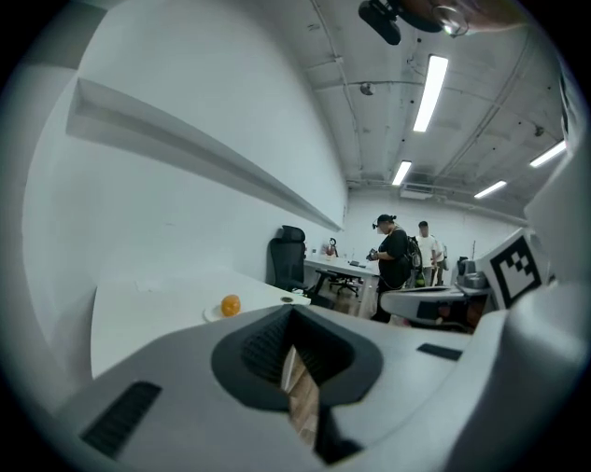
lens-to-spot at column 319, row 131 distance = 1.72 m
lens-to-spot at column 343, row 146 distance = 2.70 m
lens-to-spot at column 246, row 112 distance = 0.65 m
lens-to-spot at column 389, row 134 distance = 2.12 m
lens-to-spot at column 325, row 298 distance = 1.34 m
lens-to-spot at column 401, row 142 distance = 2.20 m
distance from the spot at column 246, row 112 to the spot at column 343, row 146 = 2.74 m
